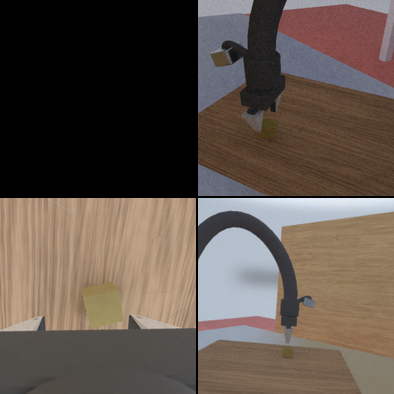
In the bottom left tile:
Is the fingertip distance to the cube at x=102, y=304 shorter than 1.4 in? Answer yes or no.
Yes
